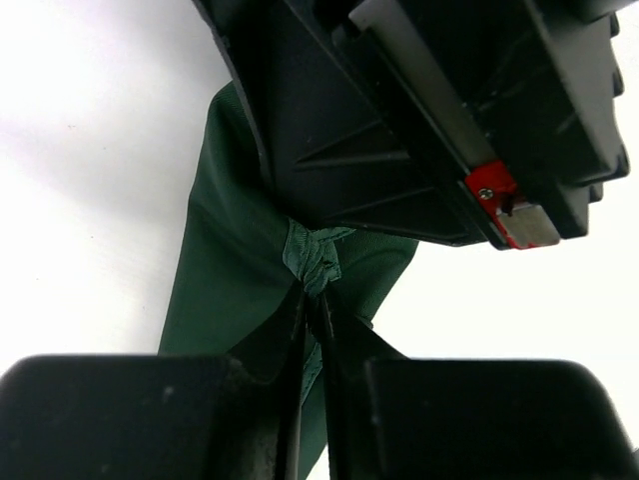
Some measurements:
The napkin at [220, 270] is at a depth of 153 millimeters.
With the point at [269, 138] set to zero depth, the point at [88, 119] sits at 41 millimeters.
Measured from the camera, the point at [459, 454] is 29 millimeters away.
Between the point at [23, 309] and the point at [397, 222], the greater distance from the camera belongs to the point at [23, 309].
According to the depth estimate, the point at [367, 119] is 80 millimeters from the camera.
